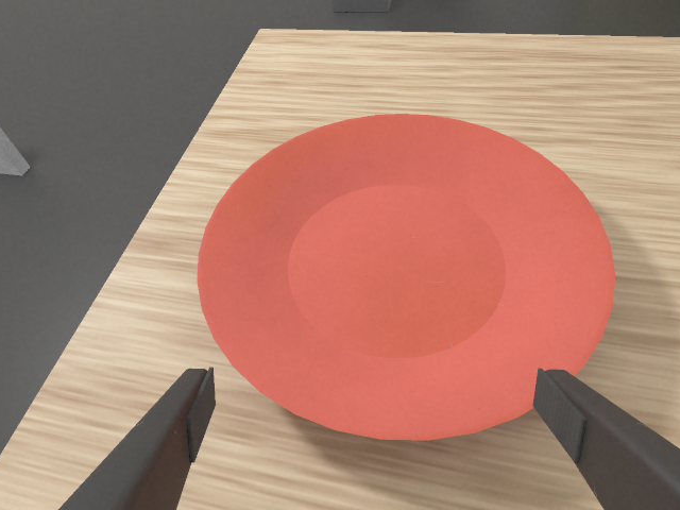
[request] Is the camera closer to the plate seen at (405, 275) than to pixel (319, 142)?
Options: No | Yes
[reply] Yes
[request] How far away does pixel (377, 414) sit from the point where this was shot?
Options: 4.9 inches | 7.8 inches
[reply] 7.8 inches
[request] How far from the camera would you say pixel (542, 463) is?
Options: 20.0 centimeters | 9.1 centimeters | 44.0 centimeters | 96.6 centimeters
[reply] 20.0 centimeters
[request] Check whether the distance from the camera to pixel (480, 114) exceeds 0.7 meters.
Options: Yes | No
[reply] No
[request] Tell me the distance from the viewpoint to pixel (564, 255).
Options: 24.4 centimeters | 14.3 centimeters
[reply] 24.4 centimeters
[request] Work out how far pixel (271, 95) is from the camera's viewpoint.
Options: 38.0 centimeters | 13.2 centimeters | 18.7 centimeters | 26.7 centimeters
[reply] 38.0 centimeters
